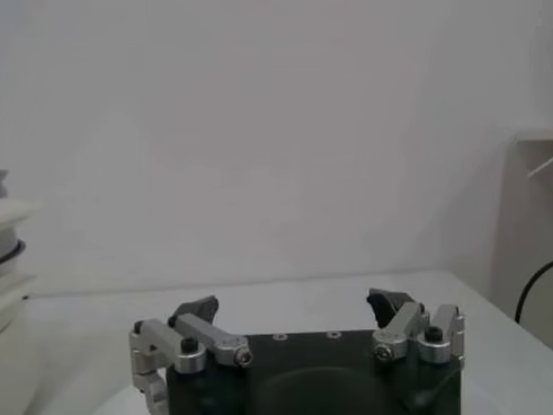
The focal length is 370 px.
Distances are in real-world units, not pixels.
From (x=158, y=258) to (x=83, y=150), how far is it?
0.698 ft

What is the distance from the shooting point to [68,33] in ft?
1.842

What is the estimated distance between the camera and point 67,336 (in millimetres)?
490

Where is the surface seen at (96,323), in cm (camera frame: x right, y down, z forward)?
(-25.8, 16.5, 52.4)

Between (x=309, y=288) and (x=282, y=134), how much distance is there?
9.66 inches

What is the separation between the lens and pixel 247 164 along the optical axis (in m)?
0.595

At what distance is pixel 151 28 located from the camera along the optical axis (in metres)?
0.556

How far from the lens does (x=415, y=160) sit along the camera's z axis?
1.920ft

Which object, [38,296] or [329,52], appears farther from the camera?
[38,296]

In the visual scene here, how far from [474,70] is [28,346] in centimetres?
66.0

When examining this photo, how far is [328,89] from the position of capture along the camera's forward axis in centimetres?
56.7

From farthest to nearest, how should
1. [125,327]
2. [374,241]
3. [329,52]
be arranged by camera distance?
1. [374,241]
2. [329,52]
3. [125,327]

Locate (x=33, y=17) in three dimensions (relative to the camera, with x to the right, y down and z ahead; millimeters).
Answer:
(-368, -287, 559)

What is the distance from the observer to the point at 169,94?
1.886 feet

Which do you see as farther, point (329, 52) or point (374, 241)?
point (374, 241)

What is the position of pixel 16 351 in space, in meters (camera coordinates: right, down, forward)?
(-0.226, 0.125, 0.315)

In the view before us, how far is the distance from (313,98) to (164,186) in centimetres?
27.5

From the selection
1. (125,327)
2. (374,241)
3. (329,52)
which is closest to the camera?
(125,327)

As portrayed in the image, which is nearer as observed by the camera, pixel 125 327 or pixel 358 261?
pixel 125 327

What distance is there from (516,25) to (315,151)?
1.121 ft

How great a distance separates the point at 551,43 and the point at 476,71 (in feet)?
0.365

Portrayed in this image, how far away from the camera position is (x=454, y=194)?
0.593 meters

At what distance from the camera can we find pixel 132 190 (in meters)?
0.609
